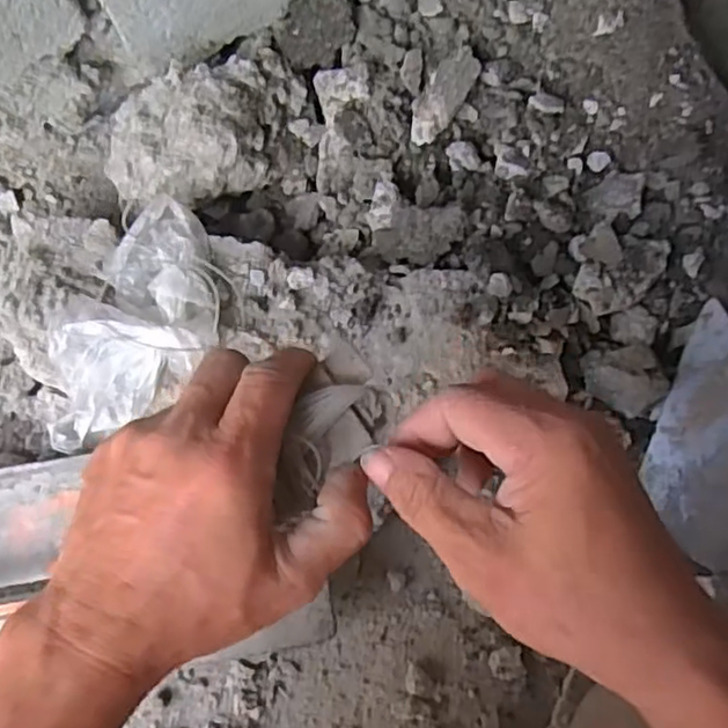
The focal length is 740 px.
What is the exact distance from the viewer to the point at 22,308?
500 millimetres

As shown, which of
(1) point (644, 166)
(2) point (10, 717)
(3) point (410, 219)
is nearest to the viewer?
(2) point (10, 717)

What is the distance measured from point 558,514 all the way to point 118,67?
1.660ft

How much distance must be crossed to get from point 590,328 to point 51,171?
17.40 inches

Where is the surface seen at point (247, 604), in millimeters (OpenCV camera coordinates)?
(-43, 89, 275)

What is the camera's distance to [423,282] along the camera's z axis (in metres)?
0.52

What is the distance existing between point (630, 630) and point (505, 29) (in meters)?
0.50

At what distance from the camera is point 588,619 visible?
9.64 inches

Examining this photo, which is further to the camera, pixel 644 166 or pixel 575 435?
pixel 644 166

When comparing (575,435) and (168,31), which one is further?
(168,31)

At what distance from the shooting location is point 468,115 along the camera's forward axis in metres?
0.56

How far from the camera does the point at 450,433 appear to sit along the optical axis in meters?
0.29

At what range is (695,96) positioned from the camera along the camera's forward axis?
0.57m

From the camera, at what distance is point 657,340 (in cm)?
56.1

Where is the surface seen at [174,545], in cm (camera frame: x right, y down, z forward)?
(-6.8, 6.5, 26.7)

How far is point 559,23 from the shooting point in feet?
1.94

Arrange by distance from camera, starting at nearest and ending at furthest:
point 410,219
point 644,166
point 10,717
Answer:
point 10,717 → point 410,219 → point 644,166

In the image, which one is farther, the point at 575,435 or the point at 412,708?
the point at 412,708

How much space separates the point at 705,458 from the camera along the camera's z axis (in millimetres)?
534

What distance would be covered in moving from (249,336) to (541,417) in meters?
0.27

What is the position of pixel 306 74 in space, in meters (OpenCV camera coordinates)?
(-0.045, -0.224, 0.575)

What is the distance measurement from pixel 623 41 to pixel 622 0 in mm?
32

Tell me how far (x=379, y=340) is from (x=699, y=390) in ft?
0.78
